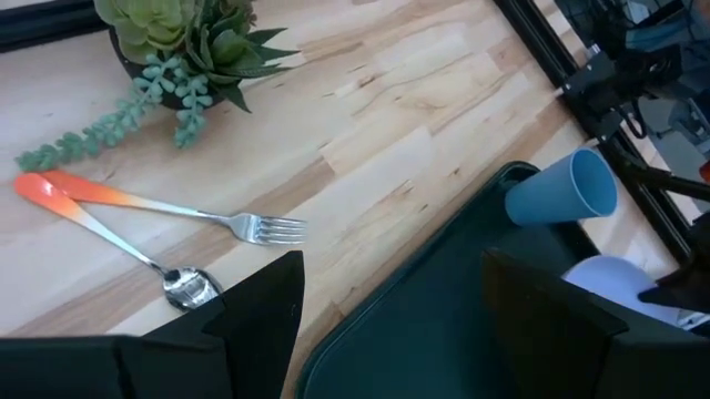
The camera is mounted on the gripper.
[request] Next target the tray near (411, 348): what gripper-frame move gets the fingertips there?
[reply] right: 4 cm, down: 20 cm, forward: 19 cm
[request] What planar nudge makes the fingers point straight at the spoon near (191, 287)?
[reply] left: 14 cm, down: 11 cm
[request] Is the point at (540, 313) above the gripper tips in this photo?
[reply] no
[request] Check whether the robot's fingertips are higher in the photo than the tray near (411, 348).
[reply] yes
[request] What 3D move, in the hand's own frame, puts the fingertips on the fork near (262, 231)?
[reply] left: 10 cm, down: 8 cm, forward: 20 cm
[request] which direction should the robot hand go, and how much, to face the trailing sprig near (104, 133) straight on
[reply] left: 21 cm, up: 1 cm
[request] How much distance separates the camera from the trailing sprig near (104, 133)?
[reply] 28 cm
